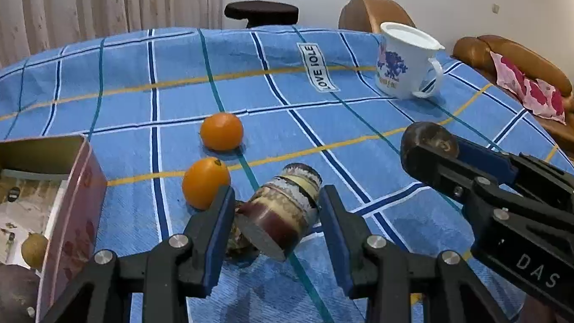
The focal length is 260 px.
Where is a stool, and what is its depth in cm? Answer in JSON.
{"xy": [261, 13], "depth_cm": 188.8}
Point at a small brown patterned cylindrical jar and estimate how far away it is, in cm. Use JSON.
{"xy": [280, 212], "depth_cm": 10.6}
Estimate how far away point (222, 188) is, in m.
0.11
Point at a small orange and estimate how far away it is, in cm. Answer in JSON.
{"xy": [203, 180], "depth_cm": 16.4}
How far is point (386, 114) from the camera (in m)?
0.32
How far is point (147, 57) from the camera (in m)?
0.32
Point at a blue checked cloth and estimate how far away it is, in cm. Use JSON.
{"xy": [140, 92], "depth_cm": 30.1}
